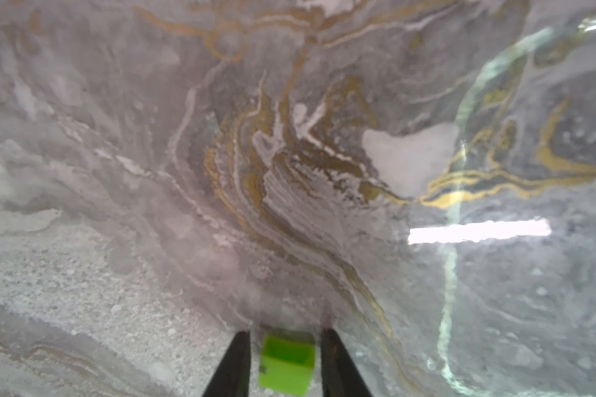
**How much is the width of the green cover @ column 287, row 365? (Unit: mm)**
18 mm

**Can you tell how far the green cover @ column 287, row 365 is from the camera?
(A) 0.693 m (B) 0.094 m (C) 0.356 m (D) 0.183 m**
(B) 0.094 m

